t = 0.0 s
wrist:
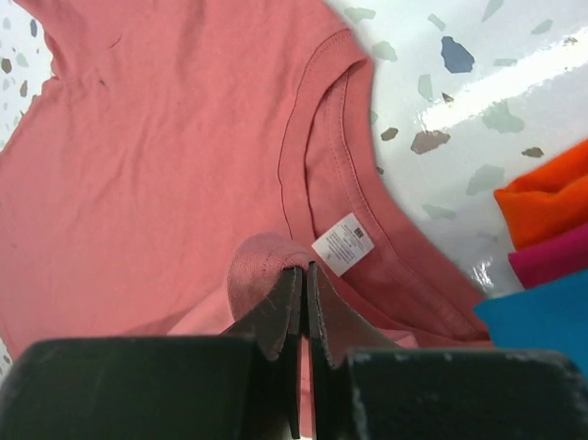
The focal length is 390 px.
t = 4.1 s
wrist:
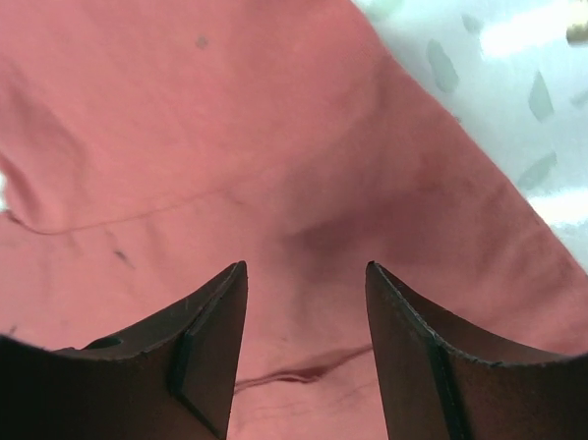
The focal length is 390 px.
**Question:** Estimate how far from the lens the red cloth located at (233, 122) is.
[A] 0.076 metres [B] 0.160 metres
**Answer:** B

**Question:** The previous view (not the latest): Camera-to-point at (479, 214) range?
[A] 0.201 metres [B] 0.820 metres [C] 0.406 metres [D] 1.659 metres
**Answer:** A

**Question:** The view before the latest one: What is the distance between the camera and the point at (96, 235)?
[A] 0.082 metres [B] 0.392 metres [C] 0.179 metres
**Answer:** B

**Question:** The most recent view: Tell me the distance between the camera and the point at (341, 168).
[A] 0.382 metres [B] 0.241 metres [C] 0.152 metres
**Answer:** C

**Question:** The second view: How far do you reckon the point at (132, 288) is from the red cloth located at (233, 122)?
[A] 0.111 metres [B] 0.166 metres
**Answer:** A

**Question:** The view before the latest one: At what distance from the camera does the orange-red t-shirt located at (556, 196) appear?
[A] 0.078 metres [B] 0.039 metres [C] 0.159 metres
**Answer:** C

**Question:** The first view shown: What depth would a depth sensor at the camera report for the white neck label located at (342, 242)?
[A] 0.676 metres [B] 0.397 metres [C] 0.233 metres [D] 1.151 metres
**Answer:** C

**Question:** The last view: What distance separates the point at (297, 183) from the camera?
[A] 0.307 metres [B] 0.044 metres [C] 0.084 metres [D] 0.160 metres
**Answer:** D

